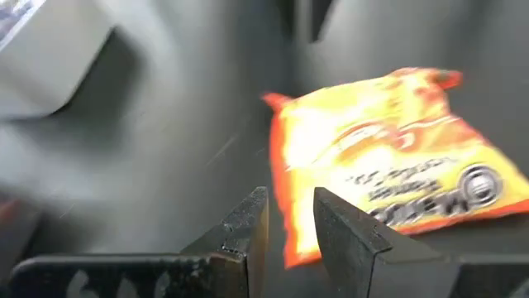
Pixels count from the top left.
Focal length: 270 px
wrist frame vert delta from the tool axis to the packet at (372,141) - Up 0.007m
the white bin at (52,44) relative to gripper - Left 0.252m, then up 0.067m, then forward 0.223m
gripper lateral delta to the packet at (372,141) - Right 0.053m
